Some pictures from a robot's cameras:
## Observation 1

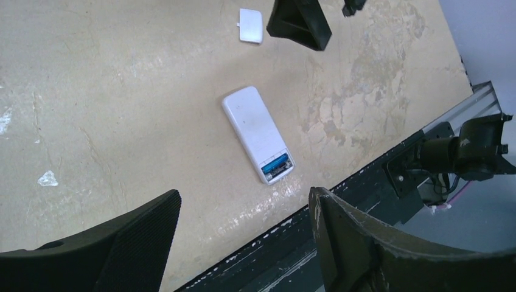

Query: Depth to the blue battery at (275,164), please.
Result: 0.365 metres.
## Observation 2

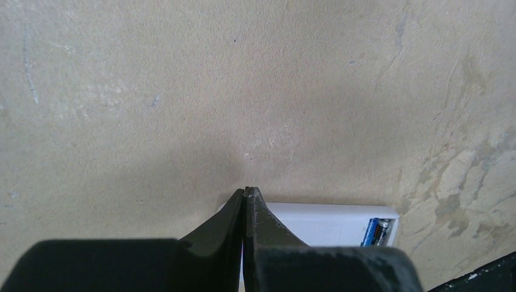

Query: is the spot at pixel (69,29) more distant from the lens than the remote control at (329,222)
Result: No.
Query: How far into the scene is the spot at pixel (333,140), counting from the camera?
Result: 0.173 metres.
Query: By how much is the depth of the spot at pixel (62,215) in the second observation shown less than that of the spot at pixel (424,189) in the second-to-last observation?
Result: 0.334 metres.
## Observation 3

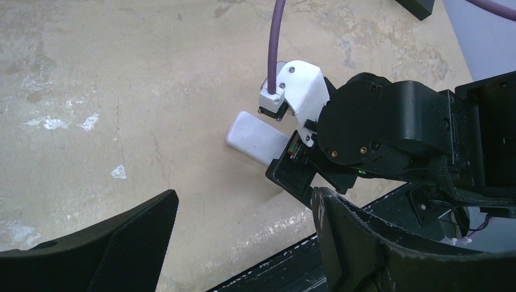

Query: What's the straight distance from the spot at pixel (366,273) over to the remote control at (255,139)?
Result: 0.298 metres.
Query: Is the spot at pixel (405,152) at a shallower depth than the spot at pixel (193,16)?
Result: Yes.
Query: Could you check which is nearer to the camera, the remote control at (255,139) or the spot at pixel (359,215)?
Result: The spot at pixel (359,215).
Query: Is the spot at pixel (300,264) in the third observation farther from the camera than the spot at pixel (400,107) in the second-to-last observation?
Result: Yes.
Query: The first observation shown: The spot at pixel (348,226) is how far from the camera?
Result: 0.091 metres.
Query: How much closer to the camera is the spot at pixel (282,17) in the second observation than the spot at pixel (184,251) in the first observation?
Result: 0.179 metres.
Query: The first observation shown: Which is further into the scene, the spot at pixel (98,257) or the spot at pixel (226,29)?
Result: The spot at pixel (226,29).
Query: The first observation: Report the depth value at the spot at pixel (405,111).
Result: 0.494 metres.
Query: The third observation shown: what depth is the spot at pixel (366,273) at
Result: 0.080 metres.
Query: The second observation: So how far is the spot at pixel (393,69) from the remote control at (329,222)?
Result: 0.108 metres.
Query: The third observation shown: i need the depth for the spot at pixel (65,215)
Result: 0.292 metres.
